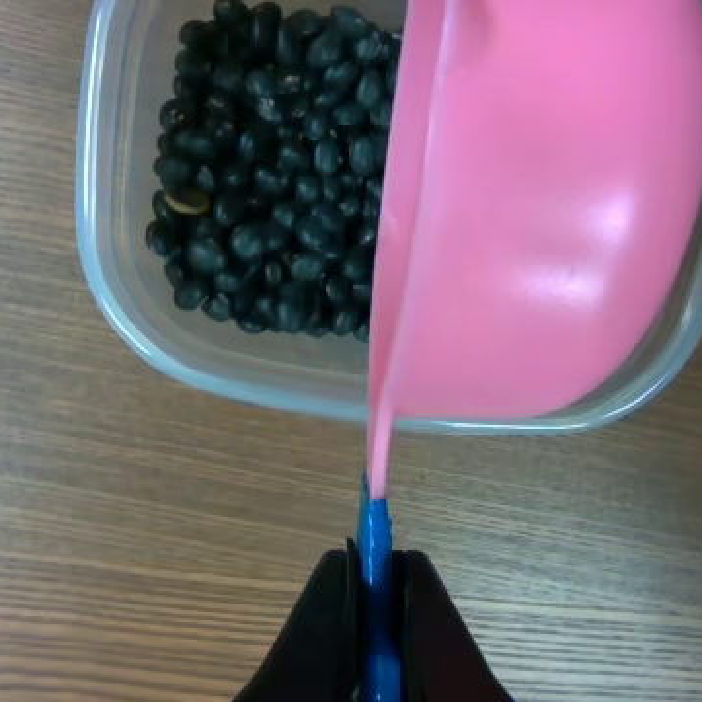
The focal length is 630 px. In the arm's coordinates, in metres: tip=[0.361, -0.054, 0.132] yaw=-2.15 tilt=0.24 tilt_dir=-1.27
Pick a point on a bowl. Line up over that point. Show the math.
Bowl: at (295, 373)
Spot straight below the gripper: (336, 422)
Gap right in the picture: about -0.010 m
Gap up in the picture: about 0.011 m
Picture right, in the arm's axes = (cos(yaw), sin(yaw)) = (cos(-2.15), sin(-2.15)) = (-0.547, -0.837)
Picture up, in the arm's axes = (-sin(yaw), cos(yaw)) = (0.837, -0.547)
Move = gap right * picture right + gap up * picture up = -0.010 * (-0.547, -0.837) + 0.011 * (0.837, -0.547) = (0.015, 0.002) m
New position = tip + move = (0.361, -0.054) + (0.015, 0.002) = (0.376, -0.052) m
Length of the move = sqrt(0.015^2 + 0.002^2) = 0.015 m
Lined up to begin with (within 0.02 m)? 0.015 < 0.02, so yes
